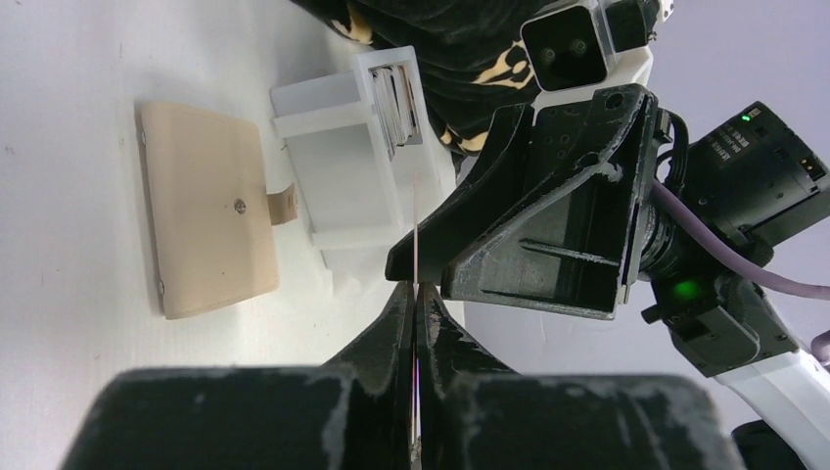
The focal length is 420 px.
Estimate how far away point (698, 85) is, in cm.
68.5
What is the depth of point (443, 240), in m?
0.185
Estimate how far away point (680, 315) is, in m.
0.256
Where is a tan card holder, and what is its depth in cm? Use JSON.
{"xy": [217, 212], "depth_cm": 22.4}
